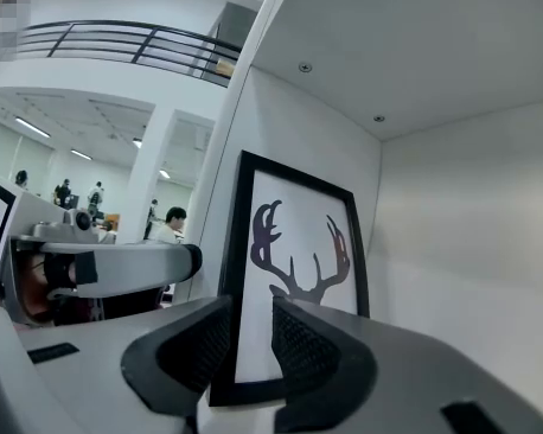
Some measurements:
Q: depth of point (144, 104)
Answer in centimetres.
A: Point (144, 104) sits about 143 centimetres away.
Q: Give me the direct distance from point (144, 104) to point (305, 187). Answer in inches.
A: Just about 87 inches.
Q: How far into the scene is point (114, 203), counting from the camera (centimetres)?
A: The depth is 325 centimetres.
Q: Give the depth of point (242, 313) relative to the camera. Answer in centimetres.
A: Approximately 13 centimetres.
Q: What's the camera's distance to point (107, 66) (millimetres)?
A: Somewhere near 1117 millimetres.
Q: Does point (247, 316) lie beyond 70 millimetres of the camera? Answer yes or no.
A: Yes.
